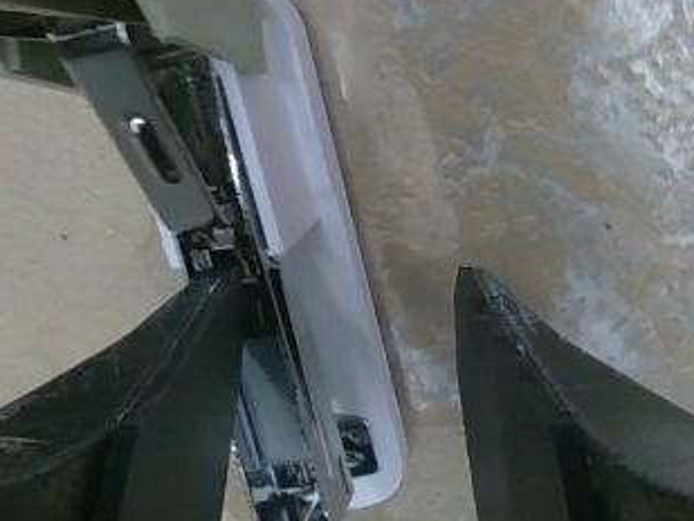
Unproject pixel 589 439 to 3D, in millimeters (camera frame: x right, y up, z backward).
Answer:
(21, -15, -78)

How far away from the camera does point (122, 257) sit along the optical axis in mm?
184

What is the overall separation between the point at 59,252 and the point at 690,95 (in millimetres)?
128

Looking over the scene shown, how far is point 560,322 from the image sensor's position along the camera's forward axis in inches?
6.70

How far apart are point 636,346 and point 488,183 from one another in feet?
0.14

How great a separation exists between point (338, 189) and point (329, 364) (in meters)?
0.03

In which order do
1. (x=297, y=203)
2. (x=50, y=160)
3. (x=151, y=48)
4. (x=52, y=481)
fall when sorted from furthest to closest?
(x=50, y=160) > (x=297, y=203) > (x=151, y=48) > (x=52, y=481)

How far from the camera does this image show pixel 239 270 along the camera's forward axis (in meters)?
0.14

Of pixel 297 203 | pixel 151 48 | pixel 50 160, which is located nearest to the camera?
pixel 151 48

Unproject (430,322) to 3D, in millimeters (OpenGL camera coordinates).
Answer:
(16, -12, -176)

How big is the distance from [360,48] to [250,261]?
0.147 ft

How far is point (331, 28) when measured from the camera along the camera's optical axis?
0.517ft

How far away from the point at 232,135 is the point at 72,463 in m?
0.07

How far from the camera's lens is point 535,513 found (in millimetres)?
87

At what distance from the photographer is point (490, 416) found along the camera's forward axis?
0.11 meters

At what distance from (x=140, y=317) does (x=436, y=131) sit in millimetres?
75

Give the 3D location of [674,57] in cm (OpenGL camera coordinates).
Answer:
(5.6, 3.5, -14.8)

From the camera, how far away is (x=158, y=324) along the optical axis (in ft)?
0.38

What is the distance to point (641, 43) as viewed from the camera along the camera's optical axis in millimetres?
148

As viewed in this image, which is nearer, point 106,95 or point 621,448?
point 621,448

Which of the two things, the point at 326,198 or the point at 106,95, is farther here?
the point at 326,198

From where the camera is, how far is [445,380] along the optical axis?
0.18 metres

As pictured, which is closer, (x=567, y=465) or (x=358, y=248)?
(x=567, y=465)
